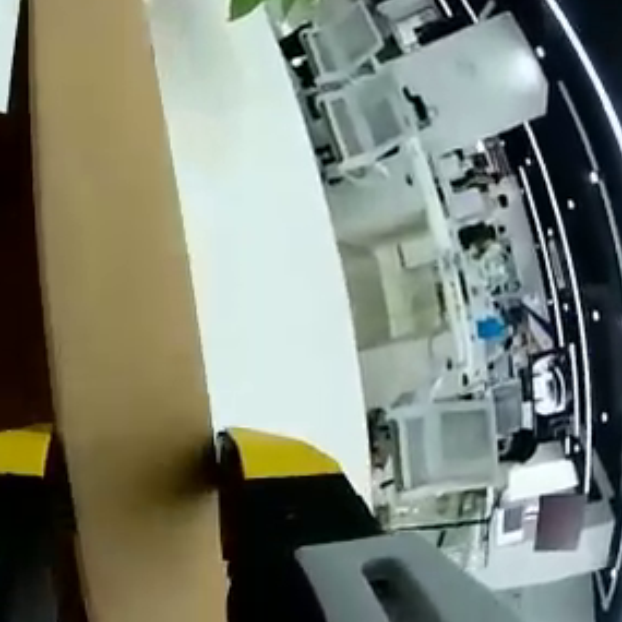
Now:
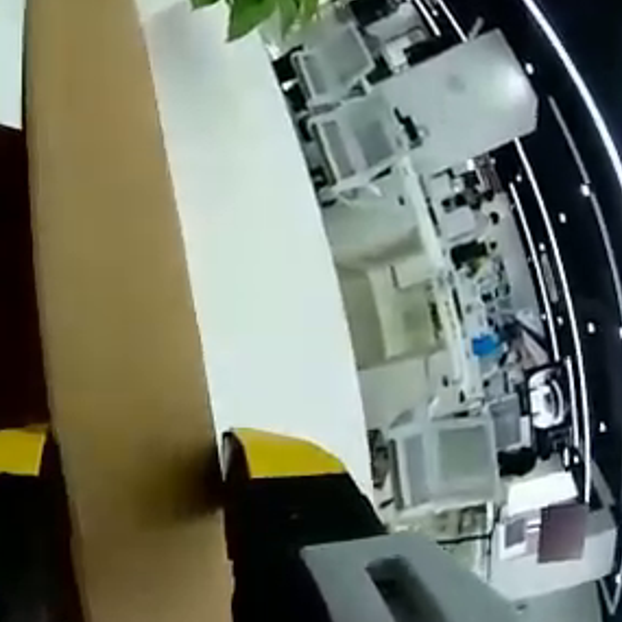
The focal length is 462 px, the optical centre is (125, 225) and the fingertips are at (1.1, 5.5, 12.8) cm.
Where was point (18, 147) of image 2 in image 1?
[17, 138]
